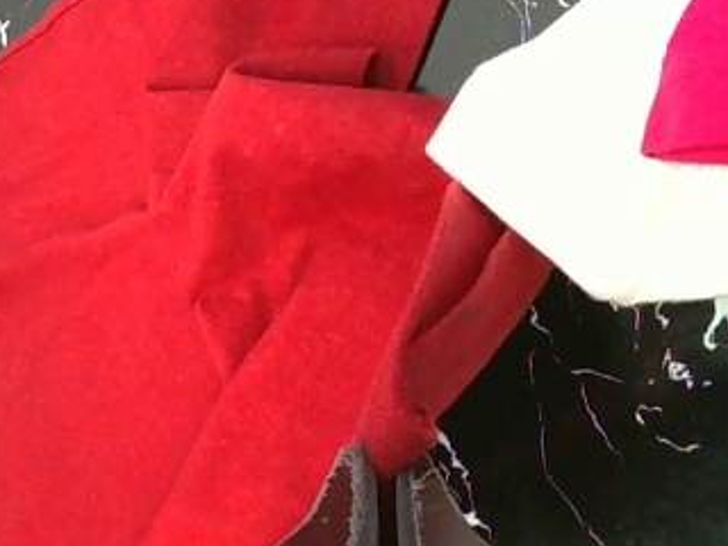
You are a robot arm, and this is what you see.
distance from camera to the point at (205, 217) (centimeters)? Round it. The z-distance from the camera to the point at (205, 217) is 35 cm.
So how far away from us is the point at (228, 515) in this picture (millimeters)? The point at (228, 515) has a depth from the camera of 335 mm.
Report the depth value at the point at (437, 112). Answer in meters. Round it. Along the camera's viewing axis, the point at (437, 112) is 0.30 m out.
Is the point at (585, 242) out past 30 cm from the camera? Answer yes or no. No.
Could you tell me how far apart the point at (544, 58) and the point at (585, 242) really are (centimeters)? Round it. The point at (544, 58) and the point at (585, 242) sit about 5 cm from each other.
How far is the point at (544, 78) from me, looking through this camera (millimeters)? The distance between the lens and the point at (544, 78) is 214 mm.
